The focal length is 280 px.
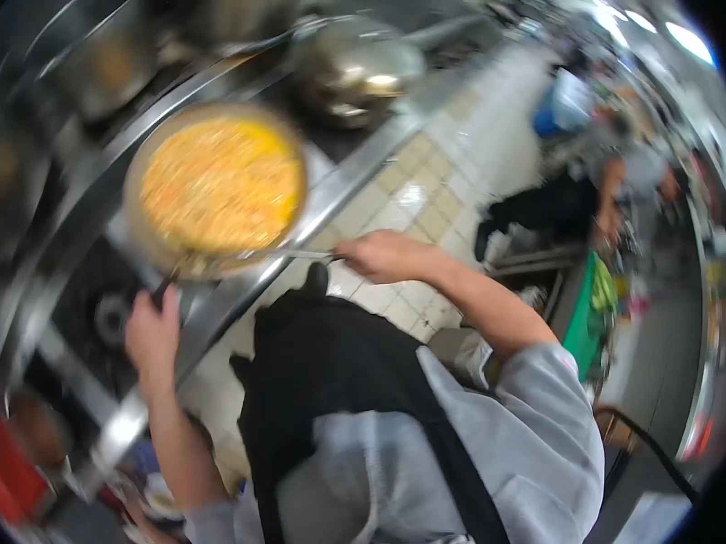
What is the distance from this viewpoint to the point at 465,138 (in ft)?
6.049

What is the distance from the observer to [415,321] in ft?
5.201

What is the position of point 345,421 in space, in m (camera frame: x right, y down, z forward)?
(-0.013, 0.133, 0.223)

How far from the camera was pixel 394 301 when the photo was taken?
1.579 metres

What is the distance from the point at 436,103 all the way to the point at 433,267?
6.306 feet

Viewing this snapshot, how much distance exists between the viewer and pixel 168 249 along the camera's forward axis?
0.443 m

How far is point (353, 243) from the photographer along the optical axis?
40.9 cm

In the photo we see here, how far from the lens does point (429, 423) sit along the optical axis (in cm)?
21.3

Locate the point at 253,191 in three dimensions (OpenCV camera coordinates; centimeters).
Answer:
(-21.0, -15.6, 49.2)

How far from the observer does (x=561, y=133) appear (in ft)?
6.637

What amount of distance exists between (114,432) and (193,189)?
642 mm

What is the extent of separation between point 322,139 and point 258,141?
0.615 ft

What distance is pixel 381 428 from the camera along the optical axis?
213 millimetres

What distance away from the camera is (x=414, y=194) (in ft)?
5.515

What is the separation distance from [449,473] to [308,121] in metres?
0.721

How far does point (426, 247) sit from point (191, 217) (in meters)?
0.418

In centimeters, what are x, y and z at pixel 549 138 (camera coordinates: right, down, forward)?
(180.0, -123.9, 197.4)

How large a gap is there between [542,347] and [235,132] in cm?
65.4
